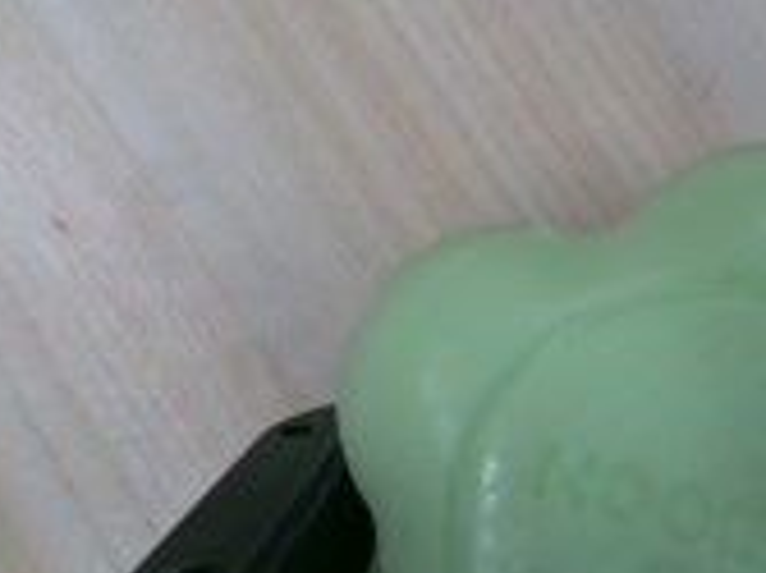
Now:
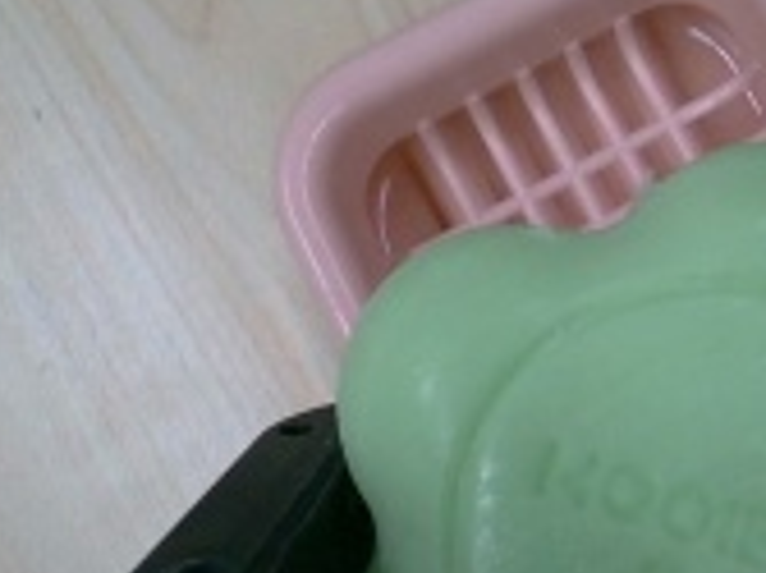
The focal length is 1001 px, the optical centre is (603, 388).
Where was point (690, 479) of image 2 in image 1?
moved
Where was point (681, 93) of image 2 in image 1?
out of view
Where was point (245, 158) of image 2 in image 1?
out of view
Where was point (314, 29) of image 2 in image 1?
out of view
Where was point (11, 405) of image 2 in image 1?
out of view
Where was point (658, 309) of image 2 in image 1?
moved
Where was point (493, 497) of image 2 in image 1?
moved
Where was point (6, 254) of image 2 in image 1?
out of view
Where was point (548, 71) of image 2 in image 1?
out of view
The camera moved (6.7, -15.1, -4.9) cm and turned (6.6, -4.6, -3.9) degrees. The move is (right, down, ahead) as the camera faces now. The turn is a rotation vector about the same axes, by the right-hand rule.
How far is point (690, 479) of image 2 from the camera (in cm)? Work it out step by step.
In image 1: it moved, so can't triangulate
Depth by eye: about 7.1 cm
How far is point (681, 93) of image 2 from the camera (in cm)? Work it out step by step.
In image 1: out of view, so can't triangulate
Depth by eye: about 15.7 cm
